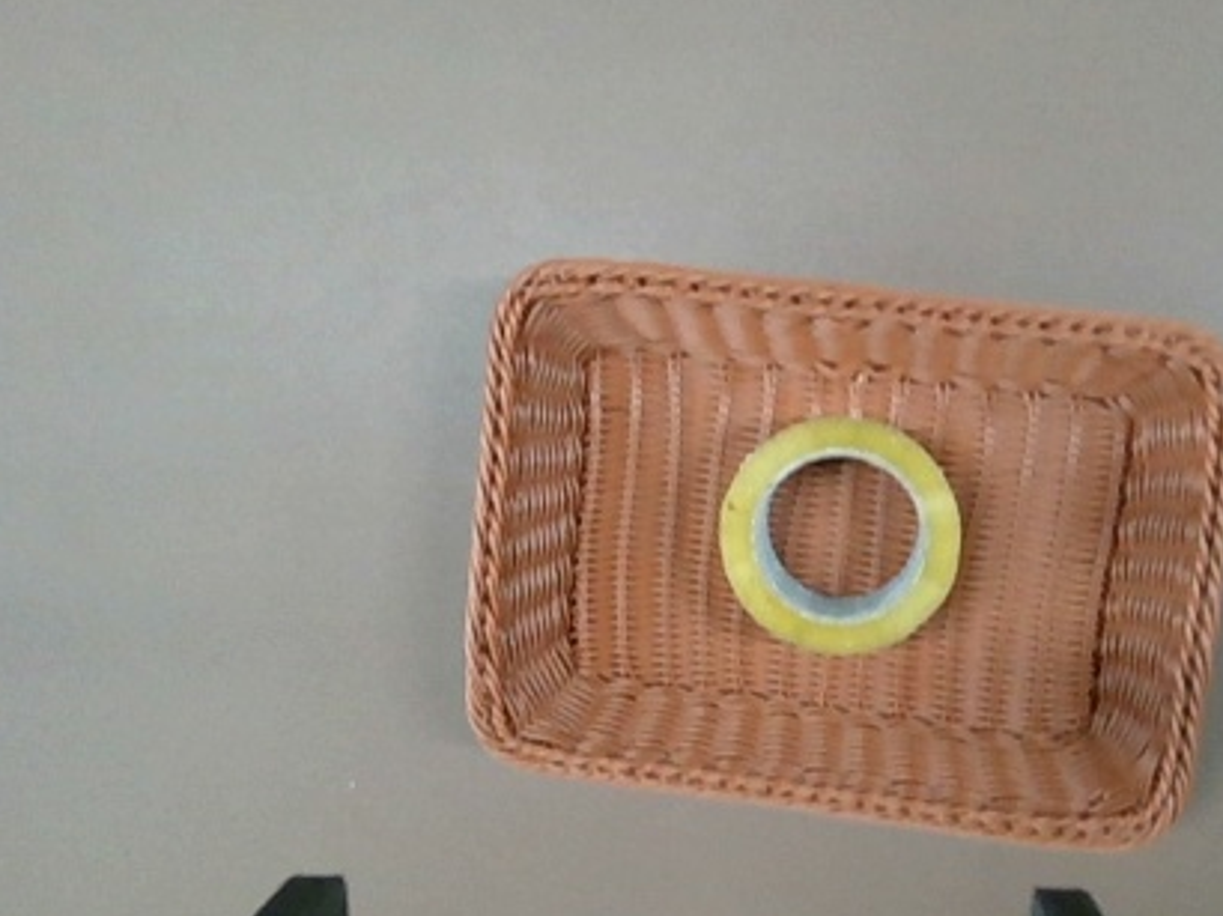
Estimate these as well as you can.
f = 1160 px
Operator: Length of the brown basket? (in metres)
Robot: Roughly 0.343m at its longest.
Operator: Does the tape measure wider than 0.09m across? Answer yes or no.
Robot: Yes.
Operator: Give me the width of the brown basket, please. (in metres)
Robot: About 0.242m across.
